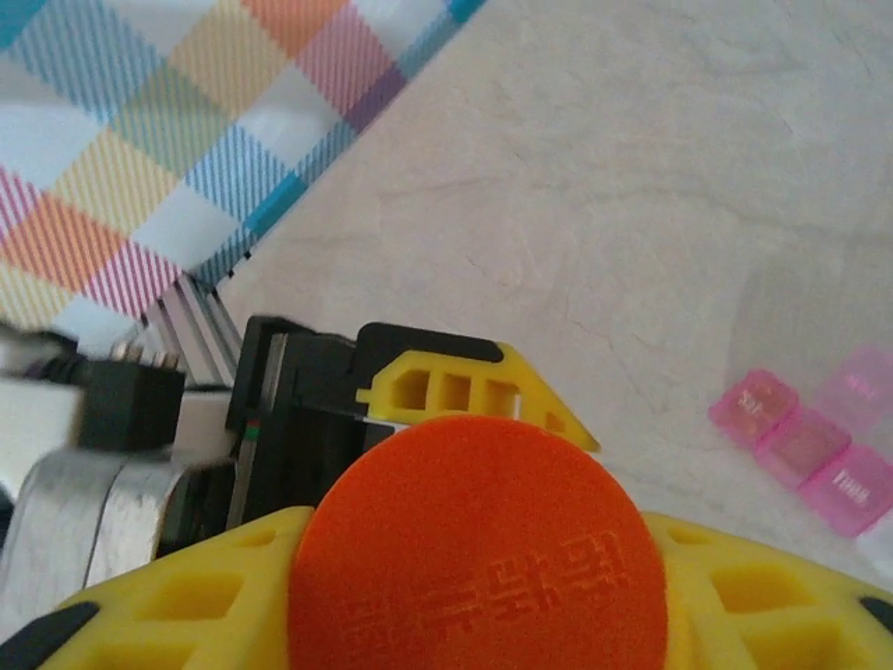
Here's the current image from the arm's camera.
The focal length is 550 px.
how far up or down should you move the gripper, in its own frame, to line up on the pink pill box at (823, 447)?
Down: 9.7 cm.

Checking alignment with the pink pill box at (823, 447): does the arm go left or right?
Right.

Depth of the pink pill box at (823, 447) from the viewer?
Roughly 27.1 cm.

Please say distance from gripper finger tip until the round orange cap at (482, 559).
Roughly 2.3 cm.

